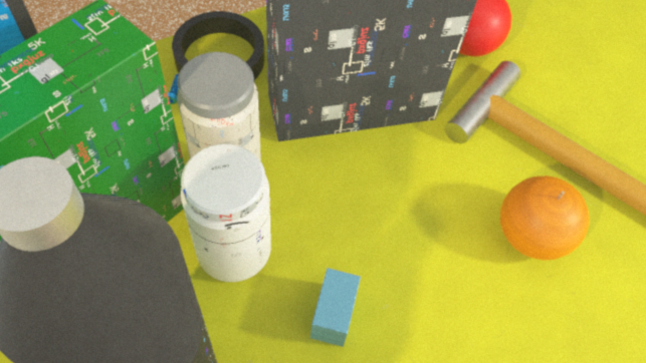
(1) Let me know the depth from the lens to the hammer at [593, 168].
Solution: 591 mm
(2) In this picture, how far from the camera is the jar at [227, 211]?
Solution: 430 mm
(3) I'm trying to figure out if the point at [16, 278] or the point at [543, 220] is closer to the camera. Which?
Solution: The point at [16, 278]
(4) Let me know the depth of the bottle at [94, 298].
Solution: 248 mm
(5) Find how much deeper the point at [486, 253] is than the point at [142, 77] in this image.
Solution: 157 mm
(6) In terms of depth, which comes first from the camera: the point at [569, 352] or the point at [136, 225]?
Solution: The point at [136, 225]
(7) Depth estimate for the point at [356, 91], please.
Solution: 568 mm
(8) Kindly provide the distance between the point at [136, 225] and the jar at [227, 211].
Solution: 161 mm
